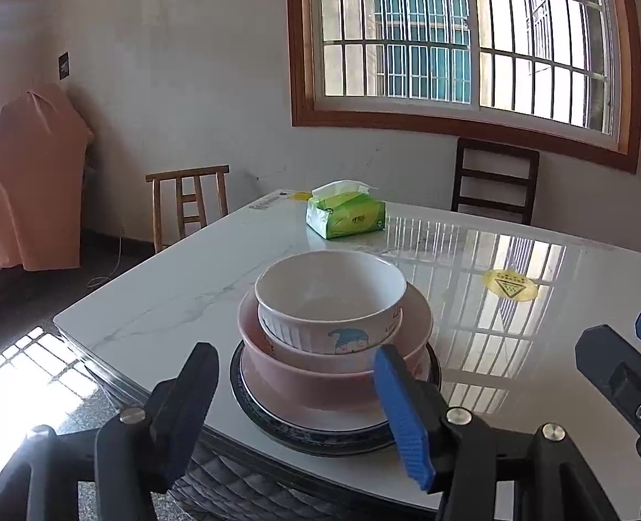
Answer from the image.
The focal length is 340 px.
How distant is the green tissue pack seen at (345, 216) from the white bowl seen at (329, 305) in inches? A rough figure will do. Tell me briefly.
14 in or so.

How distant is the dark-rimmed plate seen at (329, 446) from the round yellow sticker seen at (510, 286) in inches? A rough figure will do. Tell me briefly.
16 in or so.

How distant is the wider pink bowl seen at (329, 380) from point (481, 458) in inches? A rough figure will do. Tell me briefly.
6 in or so.

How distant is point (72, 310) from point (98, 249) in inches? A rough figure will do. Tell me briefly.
87 in or so.

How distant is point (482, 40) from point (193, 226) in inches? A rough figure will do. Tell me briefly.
62 in or so.

